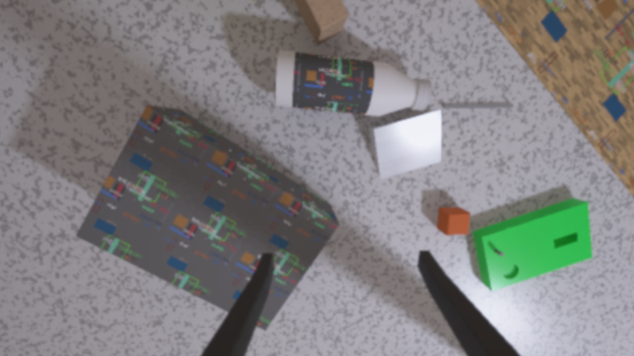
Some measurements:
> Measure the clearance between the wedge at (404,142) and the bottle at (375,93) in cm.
0.5 centimetres
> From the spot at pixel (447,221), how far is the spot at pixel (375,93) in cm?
16.8 centimetres
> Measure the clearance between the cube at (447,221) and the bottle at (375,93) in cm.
11.8 centimetres
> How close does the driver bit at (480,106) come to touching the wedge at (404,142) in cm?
1.3 centimetres
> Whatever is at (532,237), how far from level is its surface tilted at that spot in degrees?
0 deg
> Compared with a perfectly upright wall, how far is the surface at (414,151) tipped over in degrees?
68 deg
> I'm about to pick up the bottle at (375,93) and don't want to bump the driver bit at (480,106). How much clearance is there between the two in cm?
3.3 centimetres
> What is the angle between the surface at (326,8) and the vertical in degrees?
90 deg
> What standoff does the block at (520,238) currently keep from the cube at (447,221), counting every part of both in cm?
2.1 centimetres
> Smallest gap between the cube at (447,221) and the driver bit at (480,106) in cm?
11.5 centimetres
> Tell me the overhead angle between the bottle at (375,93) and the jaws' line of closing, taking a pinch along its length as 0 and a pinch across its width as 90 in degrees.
6 deg
